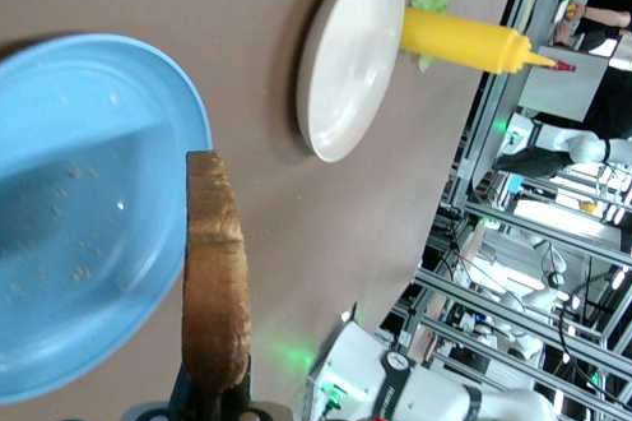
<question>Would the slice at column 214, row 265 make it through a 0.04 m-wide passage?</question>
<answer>Yes.</answer>
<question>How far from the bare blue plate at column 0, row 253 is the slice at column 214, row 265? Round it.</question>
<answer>Roughly 0.17 m.</answer>
